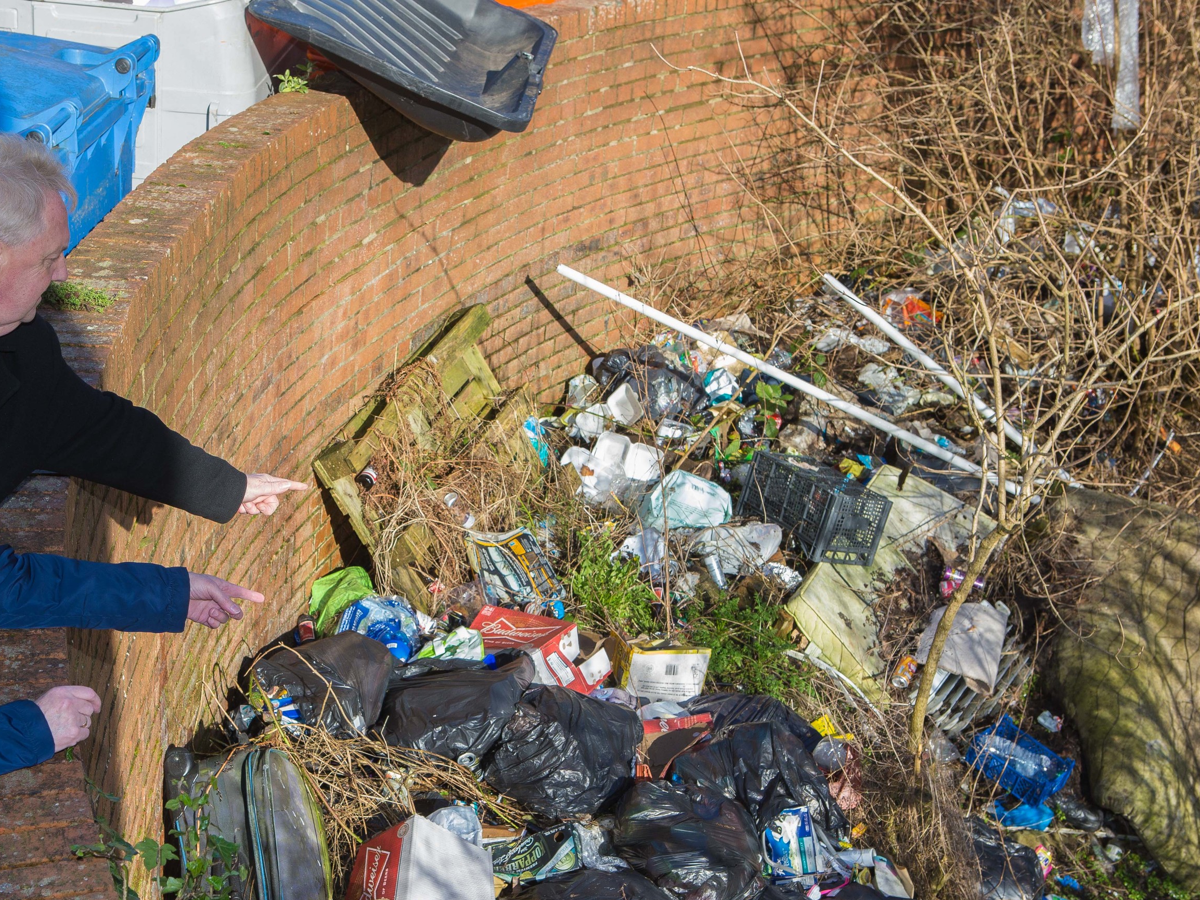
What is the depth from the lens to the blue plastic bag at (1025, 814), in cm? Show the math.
Edge pixels: (993, 814), (1054, 812)
Physical size parallel to the image plane: about 25.2 cm
Size in pixels = sqrt((1054 - 993)^2 + (814 - 812)^2) = 61 px
Focal length: about 1200 px
Depth = focal length * physical size / size in pixels = 1200 * 25.2 / 61 = 495.7 cm
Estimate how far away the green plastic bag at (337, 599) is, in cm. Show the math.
Edge pixels: (315, 627), (369, 575)
Physical size parallel to the image plane: about 29.8 cm
Size in pixels = sqrt((369 - 315)^2 + (627 - 575)^2) = 75 px
Depth = focal length * physical size / size in pixels = 1200 * 29.8 / 75 = 476.8 cm
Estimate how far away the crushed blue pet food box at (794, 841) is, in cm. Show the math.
Edge pixels: (791, 808), (791, 876)
Physical size parallel to the image plane: about 23.2 cm
Size in pixels = 876 - 808 = 68 px
Depth = focal length * physical size / size in pixels = 1200 * 23.2 / 68 = 409.4 cm
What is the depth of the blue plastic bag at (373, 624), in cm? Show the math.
Edge pixels: (343, 612), (420, 647)
Physical size parallel to the image plane: about 31.8 cm
Size in pixels = sqrt((420 - 343)^2 + (647 - 612)^2) = 85 px
Depth = focal length * physical size / size in pixels = 1200 * 31.8 / 85 = 448.9 cm
